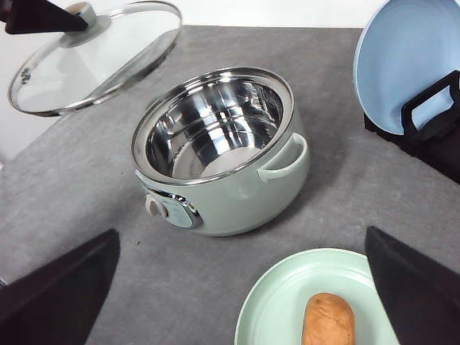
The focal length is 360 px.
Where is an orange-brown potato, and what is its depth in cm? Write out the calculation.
Pixel: (328, 321)
Endpoints: (304, 318), (353, 318)
Size in the image = 353 − 304 = 49 px
Real size ≈ 4.8 cm
Depth = focal length × real size ÷ size in the image = 360 × 4.8 ÷ 49 = 35.3 cm
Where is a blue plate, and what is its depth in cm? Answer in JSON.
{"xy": [415, 40], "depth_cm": 51.3}
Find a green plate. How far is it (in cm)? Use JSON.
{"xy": [270, 319], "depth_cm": 41.4}
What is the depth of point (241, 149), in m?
0.603
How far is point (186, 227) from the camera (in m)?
0.481
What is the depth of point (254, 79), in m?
0.540
